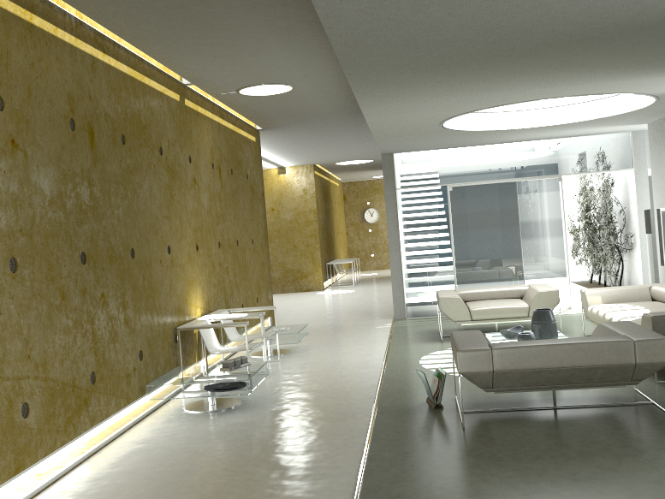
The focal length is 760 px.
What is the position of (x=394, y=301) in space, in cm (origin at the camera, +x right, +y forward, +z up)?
(100, 1241, -85)

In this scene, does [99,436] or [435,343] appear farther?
[435,343]

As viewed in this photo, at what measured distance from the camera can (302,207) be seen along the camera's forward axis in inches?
777

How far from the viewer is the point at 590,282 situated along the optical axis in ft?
49.5

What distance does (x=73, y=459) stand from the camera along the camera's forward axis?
5.31 metres

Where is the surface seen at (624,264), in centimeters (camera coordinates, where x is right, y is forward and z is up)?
(493, 1297, -26)

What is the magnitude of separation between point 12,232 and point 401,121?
5083mm

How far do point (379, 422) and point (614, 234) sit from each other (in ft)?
26.1

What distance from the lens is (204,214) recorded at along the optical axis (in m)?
9.00

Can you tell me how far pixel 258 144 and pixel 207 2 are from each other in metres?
6.97

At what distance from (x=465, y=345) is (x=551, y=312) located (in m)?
2.64

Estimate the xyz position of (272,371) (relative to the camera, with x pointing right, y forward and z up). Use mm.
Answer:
(-672, 8507, -1360)

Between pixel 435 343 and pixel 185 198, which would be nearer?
pixel 185 198

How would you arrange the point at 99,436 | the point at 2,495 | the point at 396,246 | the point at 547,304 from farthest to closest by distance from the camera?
the point at 396,246
the point at 547,304
the point at 99,436
the point at 2,495

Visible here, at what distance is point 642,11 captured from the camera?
4.71 m

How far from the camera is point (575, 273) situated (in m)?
17.0

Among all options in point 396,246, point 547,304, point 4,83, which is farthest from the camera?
point 396,246

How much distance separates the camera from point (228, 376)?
6.71 metres

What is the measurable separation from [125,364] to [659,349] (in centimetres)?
411

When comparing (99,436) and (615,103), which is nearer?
(99,436)

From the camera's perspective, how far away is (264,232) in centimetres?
1260

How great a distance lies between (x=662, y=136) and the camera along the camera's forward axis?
10.5 meters

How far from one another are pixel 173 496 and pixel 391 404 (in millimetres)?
2427
